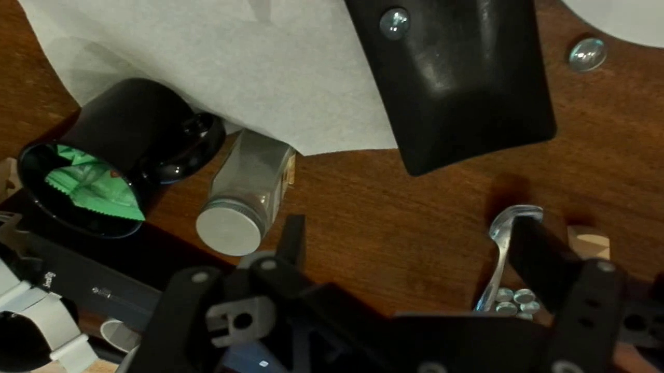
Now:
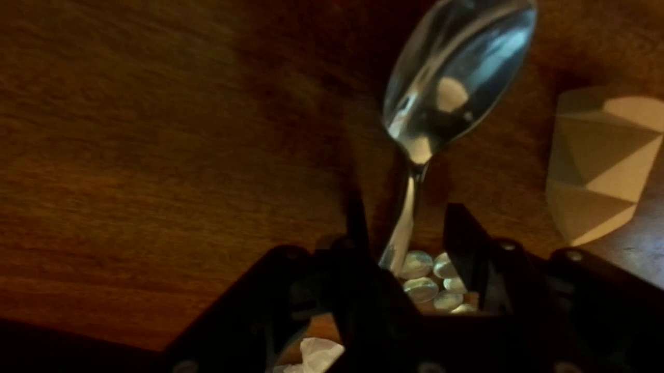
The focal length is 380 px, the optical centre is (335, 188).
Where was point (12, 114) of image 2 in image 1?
[351, 223]
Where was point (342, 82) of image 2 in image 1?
[471, 217]
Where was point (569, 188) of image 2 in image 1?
hidden
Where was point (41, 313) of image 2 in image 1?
hidden
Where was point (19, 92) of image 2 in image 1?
[357, 217]
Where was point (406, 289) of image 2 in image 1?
[497, 306]
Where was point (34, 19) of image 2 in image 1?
[372, 199]
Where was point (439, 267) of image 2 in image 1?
[517, 296]
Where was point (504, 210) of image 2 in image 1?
hidden
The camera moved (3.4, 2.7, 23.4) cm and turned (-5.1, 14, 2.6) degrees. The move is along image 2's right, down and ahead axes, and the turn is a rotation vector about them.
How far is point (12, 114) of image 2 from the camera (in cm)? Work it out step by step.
Same point in image 1: (351, 223)
Lens distortion: small
Without the rotation = (351, 223) rotated by (5.1, -14, -2.6) degrees = (258, 191)
Shift in x = 258 - 12 = 246 px
Pixels from centre = 258 - 335 = -77 px
Depth = (focal length * move right - pixels from centre * move ahead) / shift = (380 * 3.4 - (-77) * 23.4) / 246 = (1292 - (-1801.8)) / 246 = 3093.8 / 246 = 12.6 cm
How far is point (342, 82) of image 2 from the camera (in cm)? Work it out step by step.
Same point in image 1: (471, 217)
Lens distortion: small
Without the rotation = (471, 217) rotated by (5.1, -14, -2.6) degrees = (373, 179)
Shift in y = 179 - 82 = 97 px
Pixels from centre = 179 - 188 = -9 px
Depth = (focal length * move down - pixels from centre * move ahead) / shift = (380 * 2.7 - (-9) * 23.4) / 97 = (1026 - (-210.6)) / 97 = 1236.6 / 97 = 12.7 cm
